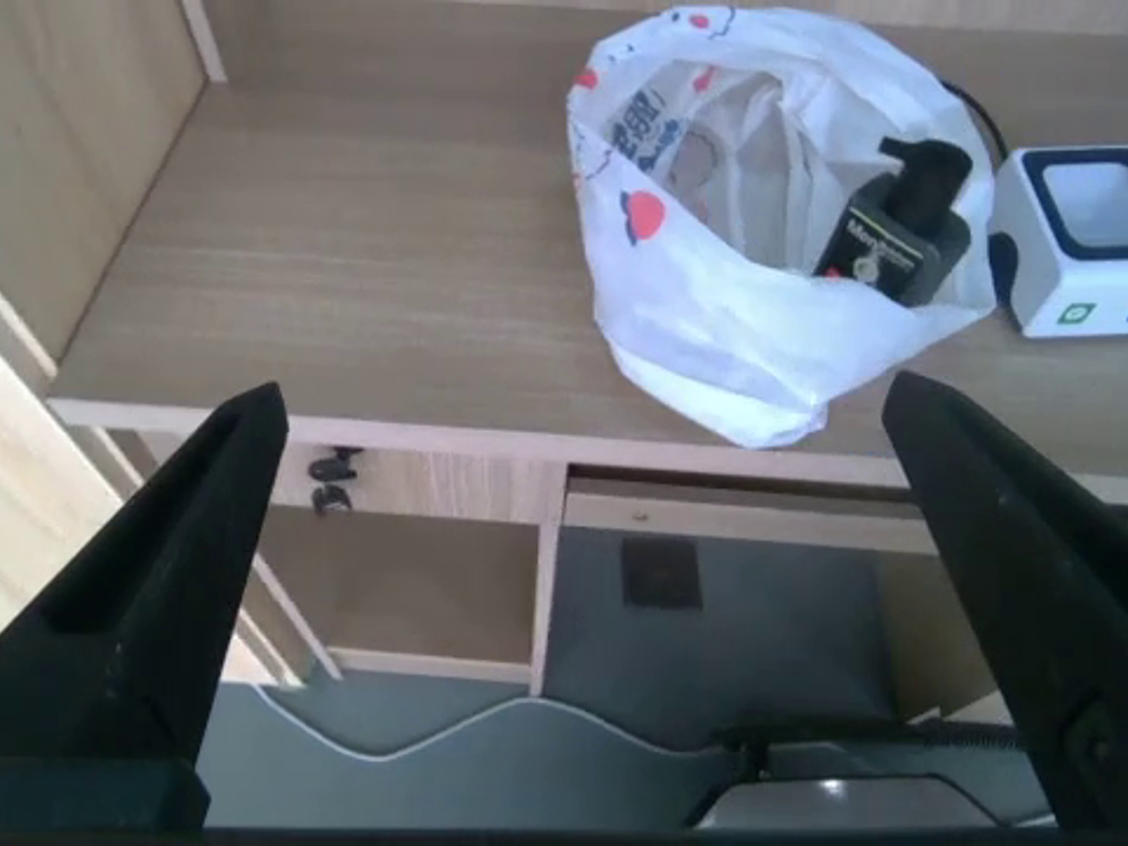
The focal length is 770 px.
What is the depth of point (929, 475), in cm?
11.7
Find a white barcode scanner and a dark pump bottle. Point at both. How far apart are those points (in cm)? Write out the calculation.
White barcode scanner: at (1098, 236), depth ≈ 46.8 cm
Dark pump bottle: at (896, 224), depth ≈ 41.1 cm
Gap in the image plane ≈ 15.2 cm
Depth gap = 46.8 - 41.1 = 5.7 cm
Straight-line distance = √(gap in the image plane² + depth gap²) = √(15.2² + 5.7²) = 16.2 cm
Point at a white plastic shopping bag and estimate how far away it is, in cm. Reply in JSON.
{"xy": [757, 224], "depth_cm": 54.3}
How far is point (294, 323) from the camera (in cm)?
48.8
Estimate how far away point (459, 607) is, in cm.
100.5
